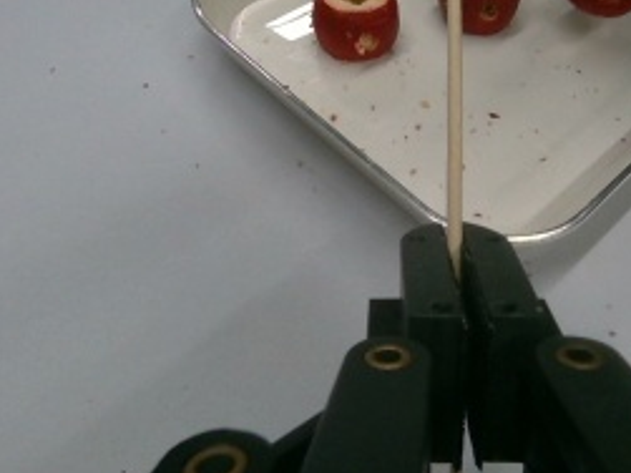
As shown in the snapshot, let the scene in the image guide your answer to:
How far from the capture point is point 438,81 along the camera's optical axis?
0.18m

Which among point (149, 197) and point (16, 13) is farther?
point (16, 13)

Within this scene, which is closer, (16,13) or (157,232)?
(157,232)

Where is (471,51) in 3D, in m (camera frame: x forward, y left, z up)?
(0.187, -0.055, 0.065)

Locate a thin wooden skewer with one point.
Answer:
(456, 89)

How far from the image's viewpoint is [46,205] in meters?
0.17

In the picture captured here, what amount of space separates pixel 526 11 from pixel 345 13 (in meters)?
0.08

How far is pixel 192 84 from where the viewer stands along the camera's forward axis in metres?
0.19

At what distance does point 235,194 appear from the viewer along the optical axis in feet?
0.54

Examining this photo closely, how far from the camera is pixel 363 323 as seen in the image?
0.455 feet

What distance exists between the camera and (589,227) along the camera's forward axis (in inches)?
5.90

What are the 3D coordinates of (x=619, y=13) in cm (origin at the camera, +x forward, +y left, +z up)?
(17.3, -10.3, 7.6)

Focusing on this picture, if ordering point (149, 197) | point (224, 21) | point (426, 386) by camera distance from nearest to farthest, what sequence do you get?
point (426, 386) → point (149, 197) → point (224, 21)

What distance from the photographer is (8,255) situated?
0.513 feet

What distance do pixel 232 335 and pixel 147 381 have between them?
0.071 ft

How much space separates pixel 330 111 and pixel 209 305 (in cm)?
7.2

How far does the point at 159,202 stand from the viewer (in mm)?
163

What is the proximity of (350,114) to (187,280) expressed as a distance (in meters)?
0.07
